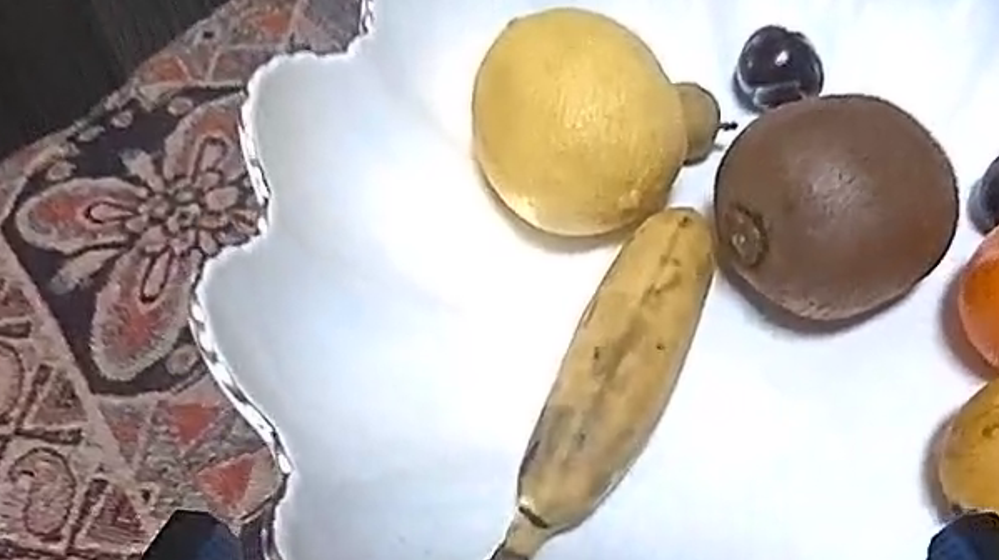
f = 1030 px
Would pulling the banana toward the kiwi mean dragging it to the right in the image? Yes
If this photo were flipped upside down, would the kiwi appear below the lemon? No
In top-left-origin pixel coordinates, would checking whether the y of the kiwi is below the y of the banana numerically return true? Yes
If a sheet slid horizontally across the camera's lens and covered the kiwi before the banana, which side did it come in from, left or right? Right
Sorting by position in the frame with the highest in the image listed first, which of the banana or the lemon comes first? The lemon
